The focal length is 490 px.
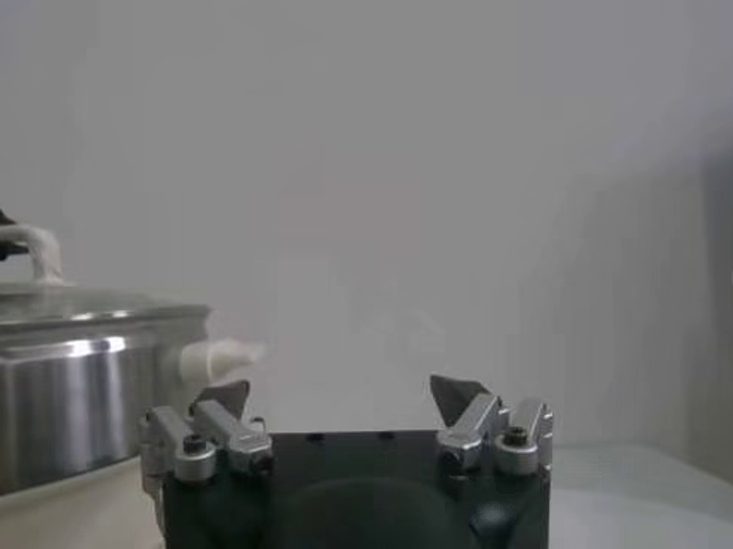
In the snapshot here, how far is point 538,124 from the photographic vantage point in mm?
622

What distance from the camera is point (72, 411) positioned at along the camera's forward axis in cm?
20.9

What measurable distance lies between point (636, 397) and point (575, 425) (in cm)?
8.4

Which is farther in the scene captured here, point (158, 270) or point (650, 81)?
point (650, 81)

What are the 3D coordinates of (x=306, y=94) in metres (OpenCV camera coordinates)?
(-0.073, -0.218, 0.595)

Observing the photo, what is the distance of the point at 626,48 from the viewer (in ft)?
2.094

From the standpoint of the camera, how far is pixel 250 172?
23.04 inches

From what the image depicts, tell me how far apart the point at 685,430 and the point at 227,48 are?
73.0cm

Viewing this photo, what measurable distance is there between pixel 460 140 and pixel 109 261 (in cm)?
44.8

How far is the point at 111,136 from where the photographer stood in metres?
0.570

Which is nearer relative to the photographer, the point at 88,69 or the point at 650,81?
the point at 88,69

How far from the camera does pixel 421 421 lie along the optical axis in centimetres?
59.3

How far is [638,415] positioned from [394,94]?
492 millimetres

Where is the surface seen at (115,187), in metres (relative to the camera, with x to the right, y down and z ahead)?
(-0.301, -0.105, 0.568)

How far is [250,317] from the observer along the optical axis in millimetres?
578

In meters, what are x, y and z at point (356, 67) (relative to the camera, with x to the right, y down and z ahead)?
(-0.014, -0.251, 0.601)

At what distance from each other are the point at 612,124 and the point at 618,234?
0.450 feet

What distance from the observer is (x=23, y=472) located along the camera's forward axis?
194 millimetres

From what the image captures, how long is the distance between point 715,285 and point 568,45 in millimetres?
350

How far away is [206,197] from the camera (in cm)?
57.8
